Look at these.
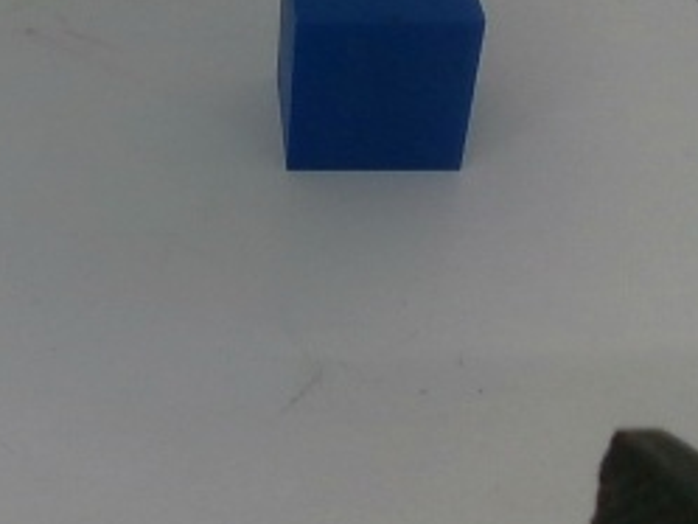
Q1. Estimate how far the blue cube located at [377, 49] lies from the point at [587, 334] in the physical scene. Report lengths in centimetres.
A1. 9.2 cm.

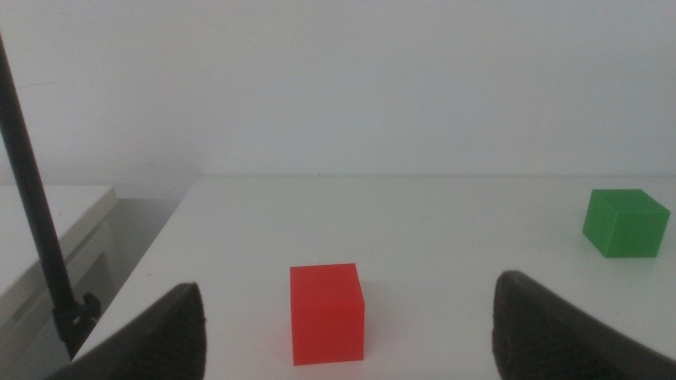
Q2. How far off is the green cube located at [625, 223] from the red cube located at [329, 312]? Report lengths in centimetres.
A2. 31.7 cm.

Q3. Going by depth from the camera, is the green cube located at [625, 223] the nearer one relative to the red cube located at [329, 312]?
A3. No.

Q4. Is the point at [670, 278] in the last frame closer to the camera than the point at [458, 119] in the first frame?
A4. No.

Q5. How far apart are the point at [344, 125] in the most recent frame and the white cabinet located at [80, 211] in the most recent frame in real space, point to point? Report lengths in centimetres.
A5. 34.3 cm.

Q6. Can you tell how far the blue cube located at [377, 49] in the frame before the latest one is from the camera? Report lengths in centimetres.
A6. 34.7 cm.

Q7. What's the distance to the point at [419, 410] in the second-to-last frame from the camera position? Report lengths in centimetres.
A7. 30.8 cm.

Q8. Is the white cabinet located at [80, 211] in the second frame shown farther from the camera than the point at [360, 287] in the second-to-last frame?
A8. Yes.

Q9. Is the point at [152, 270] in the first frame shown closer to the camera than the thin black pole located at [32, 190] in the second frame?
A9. Yes.

